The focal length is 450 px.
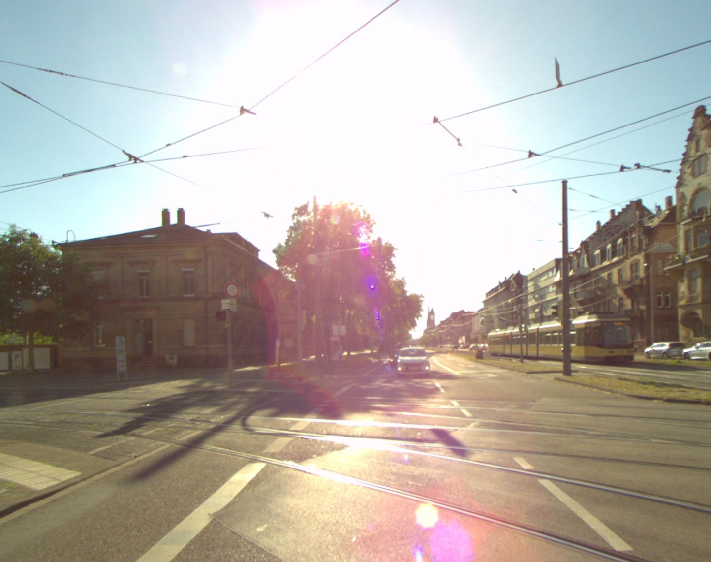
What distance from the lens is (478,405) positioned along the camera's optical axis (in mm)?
10540

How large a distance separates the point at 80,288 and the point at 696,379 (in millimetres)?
34086

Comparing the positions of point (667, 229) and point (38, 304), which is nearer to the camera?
point (38, 304)

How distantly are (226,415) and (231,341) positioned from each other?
26.4m

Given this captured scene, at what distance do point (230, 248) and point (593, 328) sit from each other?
27426 mm

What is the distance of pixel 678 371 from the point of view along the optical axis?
18.7 m

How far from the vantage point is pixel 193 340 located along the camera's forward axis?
3563cm

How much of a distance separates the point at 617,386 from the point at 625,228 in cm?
5814

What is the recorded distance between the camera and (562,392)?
12.6 m

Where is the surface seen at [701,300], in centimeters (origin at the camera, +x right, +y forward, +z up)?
(2938, 3616, -166)

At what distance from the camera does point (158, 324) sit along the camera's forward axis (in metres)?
35.8

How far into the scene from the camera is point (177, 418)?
34.1 ft

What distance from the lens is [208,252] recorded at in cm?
3623

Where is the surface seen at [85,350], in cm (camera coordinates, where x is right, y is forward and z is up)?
(-2100, 3618, -566)

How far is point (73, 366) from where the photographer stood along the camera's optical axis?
36089 millimetres

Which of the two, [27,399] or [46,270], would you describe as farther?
[46,270]

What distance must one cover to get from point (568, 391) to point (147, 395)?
1408 cm

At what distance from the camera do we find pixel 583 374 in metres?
18.3

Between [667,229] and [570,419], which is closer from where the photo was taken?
[570,419]

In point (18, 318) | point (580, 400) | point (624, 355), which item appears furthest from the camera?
point (18, 318)

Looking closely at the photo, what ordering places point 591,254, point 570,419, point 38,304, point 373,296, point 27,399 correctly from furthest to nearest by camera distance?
point 591,254 → point 373,296 → point 38,304 → point 27,399 → point 570,419

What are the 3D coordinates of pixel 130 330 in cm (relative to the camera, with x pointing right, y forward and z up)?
(-1739, 3594, -406)

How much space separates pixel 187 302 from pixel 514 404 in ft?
99.7
